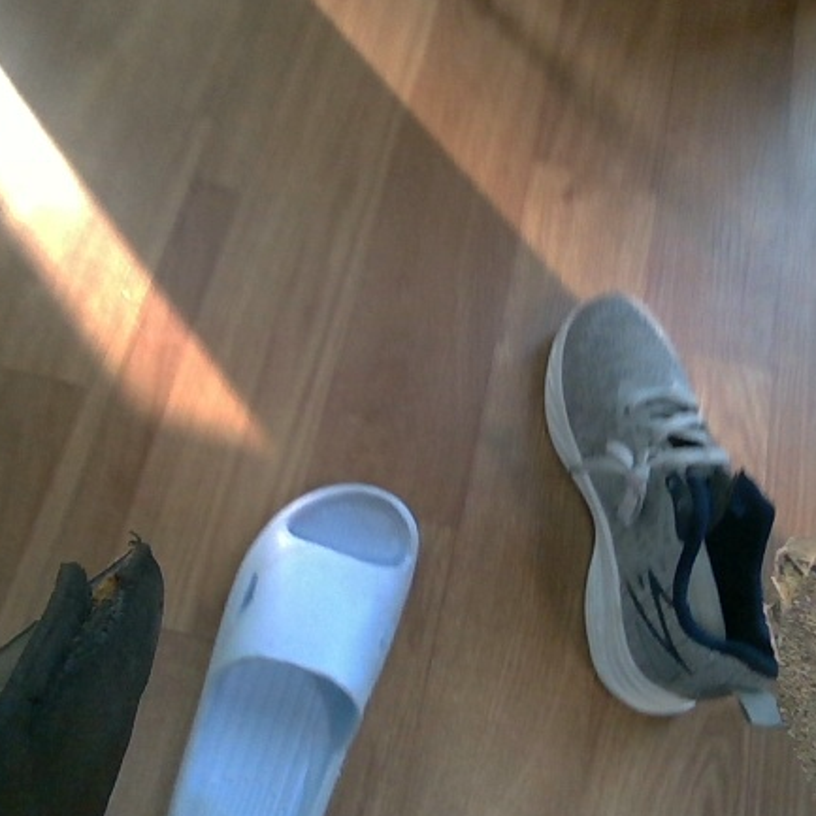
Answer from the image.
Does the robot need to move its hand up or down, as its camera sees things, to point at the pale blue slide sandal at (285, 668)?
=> Camera frame says down.
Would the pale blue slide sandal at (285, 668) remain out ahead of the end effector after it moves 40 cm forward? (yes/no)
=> No
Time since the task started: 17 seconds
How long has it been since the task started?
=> It has been 17 seconds since the task started.
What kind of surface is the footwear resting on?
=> A wood-plank floor
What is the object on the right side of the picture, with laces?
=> A sneaker
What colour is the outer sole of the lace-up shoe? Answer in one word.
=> White
